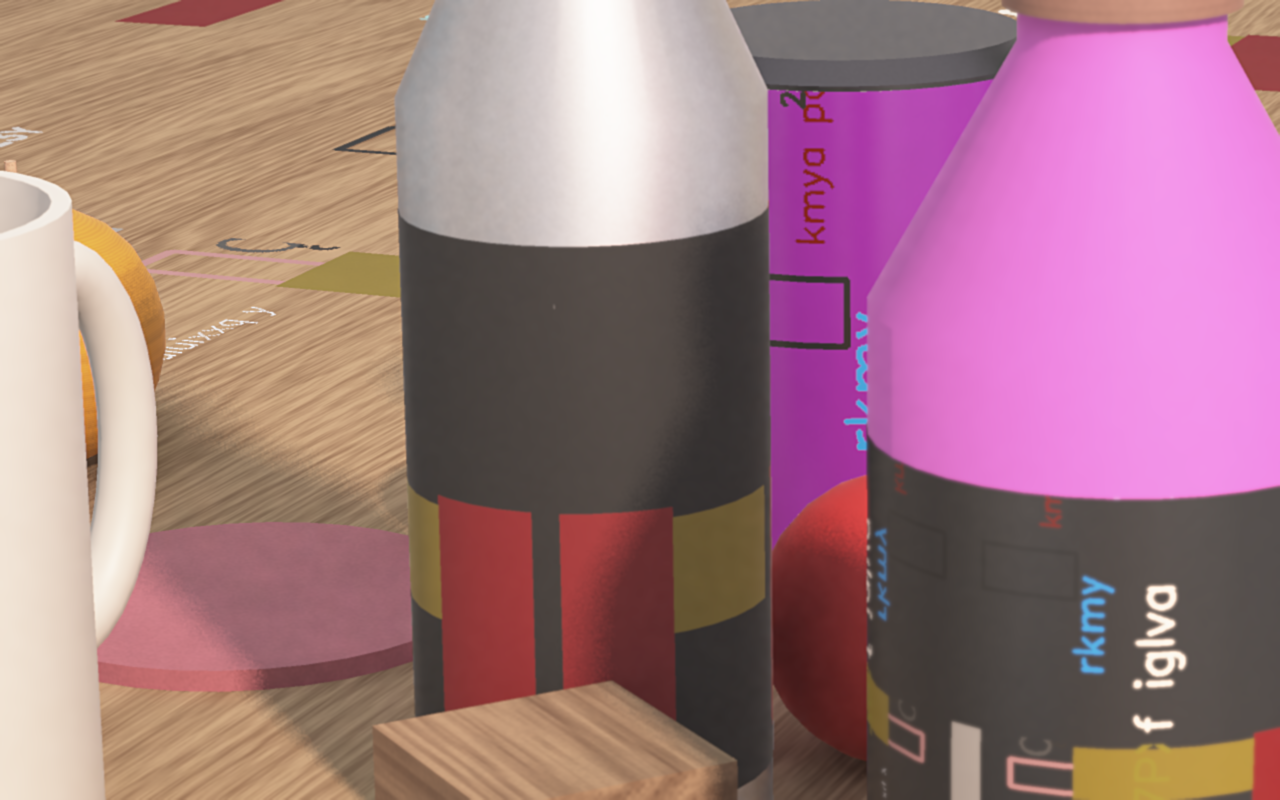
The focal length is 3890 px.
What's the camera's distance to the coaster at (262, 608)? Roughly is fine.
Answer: 74 cm
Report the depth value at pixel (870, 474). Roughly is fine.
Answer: 50 cm
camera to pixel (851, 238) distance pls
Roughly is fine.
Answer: 70 cm
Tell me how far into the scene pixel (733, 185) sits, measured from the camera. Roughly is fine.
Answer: 59 cm
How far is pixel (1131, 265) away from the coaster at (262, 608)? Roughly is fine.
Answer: 31 cm
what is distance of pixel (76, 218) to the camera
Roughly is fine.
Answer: 84 cm
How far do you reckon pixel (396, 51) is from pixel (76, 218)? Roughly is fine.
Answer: 51 cm
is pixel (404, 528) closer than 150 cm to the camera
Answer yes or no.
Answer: yes
